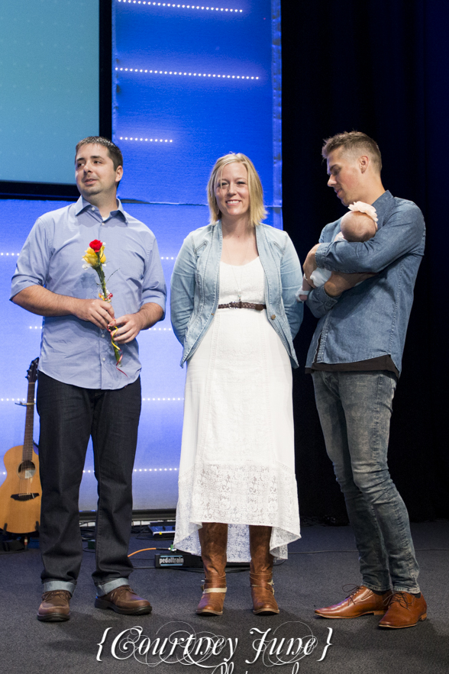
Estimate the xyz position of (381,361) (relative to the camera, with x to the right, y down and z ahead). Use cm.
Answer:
(52, 8, 223)

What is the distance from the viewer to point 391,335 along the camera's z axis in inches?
89.3

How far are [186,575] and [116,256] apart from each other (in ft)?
4.74

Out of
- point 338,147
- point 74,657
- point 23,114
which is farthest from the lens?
point 23,114

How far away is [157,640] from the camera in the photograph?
6.76 ft

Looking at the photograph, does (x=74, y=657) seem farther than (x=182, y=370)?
No

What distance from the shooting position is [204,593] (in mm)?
2409

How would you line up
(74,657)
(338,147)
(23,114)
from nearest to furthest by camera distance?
1. (74,657)
2. (338,147)
3. (23,114)

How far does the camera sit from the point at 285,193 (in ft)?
14.3

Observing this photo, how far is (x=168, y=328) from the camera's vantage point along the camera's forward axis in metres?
4.25

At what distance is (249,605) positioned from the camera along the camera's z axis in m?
2.49

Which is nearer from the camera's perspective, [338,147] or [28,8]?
[338,147]

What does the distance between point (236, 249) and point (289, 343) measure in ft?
1.36

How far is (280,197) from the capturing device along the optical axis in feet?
14.4

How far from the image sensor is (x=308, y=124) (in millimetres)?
4384

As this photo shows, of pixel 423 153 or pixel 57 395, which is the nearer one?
pixel 57 395

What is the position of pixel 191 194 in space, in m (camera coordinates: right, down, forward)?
(-0.21, -0.92, 4.30)

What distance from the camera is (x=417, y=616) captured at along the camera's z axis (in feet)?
7.36

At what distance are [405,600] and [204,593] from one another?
0.69 metres

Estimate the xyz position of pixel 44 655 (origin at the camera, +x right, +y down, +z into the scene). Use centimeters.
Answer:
(-52, 93, 198)

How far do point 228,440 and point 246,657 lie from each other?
717 mm

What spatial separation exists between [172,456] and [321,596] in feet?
5.73

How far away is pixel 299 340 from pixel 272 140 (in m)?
1.34
